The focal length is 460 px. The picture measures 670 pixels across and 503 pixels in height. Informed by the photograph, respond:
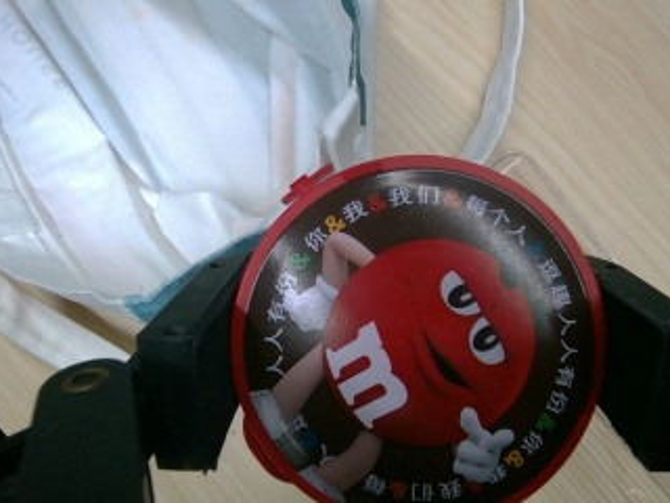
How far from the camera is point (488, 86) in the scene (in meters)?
0.290

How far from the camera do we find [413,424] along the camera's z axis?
0.247ft

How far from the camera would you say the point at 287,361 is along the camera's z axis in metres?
0.077

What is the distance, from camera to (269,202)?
0.280 meters

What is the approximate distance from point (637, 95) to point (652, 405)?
30.7 centimetres

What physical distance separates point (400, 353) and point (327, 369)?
0.013 m

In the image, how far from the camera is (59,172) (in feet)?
0.878

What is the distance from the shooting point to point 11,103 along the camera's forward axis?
271 mm

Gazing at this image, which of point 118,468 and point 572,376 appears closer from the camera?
point 118,468

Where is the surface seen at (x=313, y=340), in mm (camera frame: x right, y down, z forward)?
(-3, 15, 76)

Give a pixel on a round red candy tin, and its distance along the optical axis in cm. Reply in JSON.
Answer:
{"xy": [417, 332], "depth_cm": 7.4}

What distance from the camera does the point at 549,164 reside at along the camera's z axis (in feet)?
0.948

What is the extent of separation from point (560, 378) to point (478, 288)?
21 mm

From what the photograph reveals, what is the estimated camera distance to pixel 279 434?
3.06 inches

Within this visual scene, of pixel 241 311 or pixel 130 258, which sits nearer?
pixel 241 311

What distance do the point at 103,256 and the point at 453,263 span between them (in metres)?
0.232

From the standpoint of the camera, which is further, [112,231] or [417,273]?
[112,231]

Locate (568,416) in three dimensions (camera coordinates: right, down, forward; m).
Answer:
(0.040, 0.028, 0.074)
